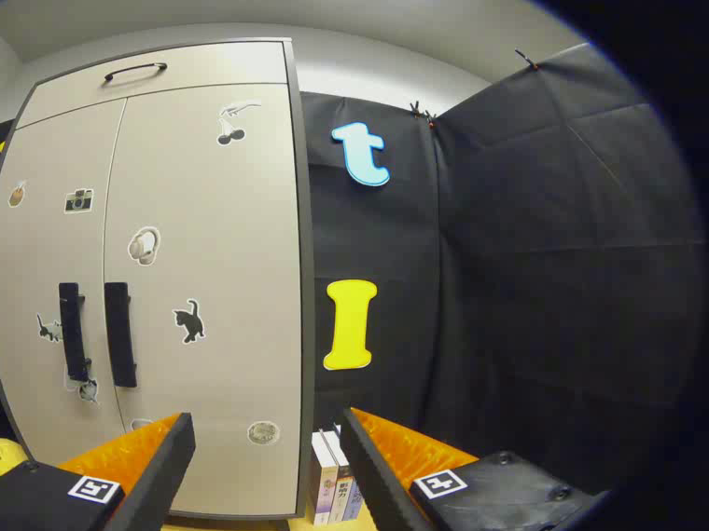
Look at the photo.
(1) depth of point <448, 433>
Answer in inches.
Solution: Around 31.9 inches.
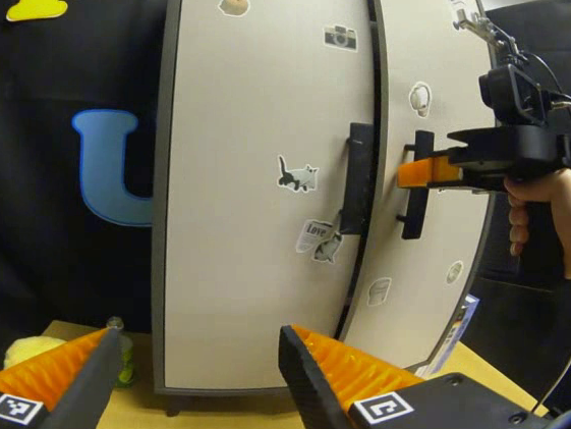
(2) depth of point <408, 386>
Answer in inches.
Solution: Around 3.6 inches.
